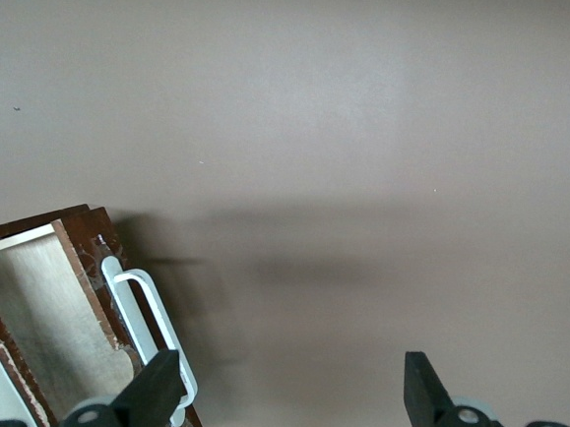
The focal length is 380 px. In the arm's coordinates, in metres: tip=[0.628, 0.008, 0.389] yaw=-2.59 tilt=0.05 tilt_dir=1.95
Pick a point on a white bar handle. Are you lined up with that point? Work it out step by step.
White bar handle: pixel (116, 278)
Spot straight below the gripper: (309, 194)
Error right in the image ~ -0.202 m
Error up in the image ~ -0.061 m
Image right, in the arm's axes = (cos(yaw), sin(yaw)) = (cos(-2.59), sin(-2.59)) = (-0.852, -0.524)
Image up, in the arm's axes = (-sin(yaw), cos(yaw)) = (0.524, -0.852)
Move = error right * image right + error up * image up = -0.202 * (-0.852, -0.524) + (-0.061) * (0.524, -0.852) = (0.140, 0.158) m
New position = tip + move = (0.628, 0.008) + (0.140, 0.158) = (0.768, 0.166) m
Distance to move = sqrt(0.140**2 + 0.158**2) = 0.211 m
Lined up (within 0.02 m)? 0.211 >= 0.02, so no
